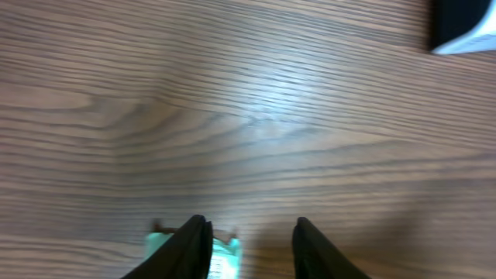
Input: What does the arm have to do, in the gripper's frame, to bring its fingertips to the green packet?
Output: left by 1.8 centimeters, down by 10.7 centimeters and forward by 7.9 centimeters
